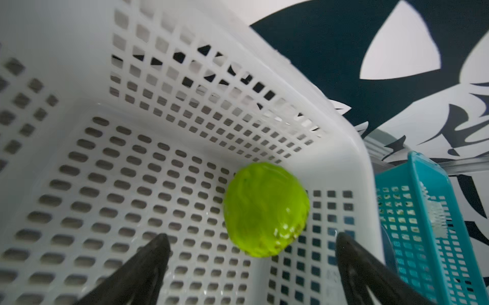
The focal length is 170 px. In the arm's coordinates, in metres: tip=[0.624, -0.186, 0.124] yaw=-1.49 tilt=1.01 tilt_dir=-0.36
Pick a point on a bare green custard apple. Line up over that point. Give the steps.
Bare green custard apple: at (265, 200)
Going straight down, the gripper lands at: (200, 236)
Offset right in the image ≈ 0.025 m
Offset up in the image ≈ 0.024 m
Image right, in the arm's axes = (cos(yaw), sin(yaw)) = (cos(-1.49), sin(-1.49)) = (0.081, -0.997)
Image up, in the arm's axes = (-sin(yaw), cos(yaw)) = (0.997, 0.081)
Move = offset right × image right + offset up × image up = 0.025 × (0.081, -0.997) + 0.024 × (0.997, 0.081) = (0.026, -0.023) m
Target = tip + move = (0.624, -0.186) + (0.026, -0.023) = (0.650, -0.209) m
Distance to move = √(0.026² + (-0.023)²) = 0.035 m
Lined up already (within 0.02 m)? 0.035 ≥ 0.02, so no
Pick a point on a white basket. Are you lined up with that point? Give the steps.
White basket: at (121, 159)
Going straight down, the gripper lands at: (200, 236)
Offset right in the image ≈ -0.072 m
Offset up in the image ≈ 0.053 m
Image right, in the arm's axes = (cos(yaw), sin(yaw)) = (cos(-1.49), sin(-1.49)) = (0.081, -0.997)
Image up, in the arm's axes = (-sin(yaw), cos(yaw)) = (0.997, 0.081)
Move = offset right × image right + offset up × image up = -0.072 × (0.081, -0.997) + 0.053 × (0.997, 0.081) = (0.047, 0.076) m
Target = tip + move = (0.624, -0.186) + (0.047, 0.076) = (0.671, -0.110) m
Distance to move = √(0.047² + 0.076²) = 0.089 m
Lined up (within 0.02 m)? 0.089 ≥ 0.02, so no
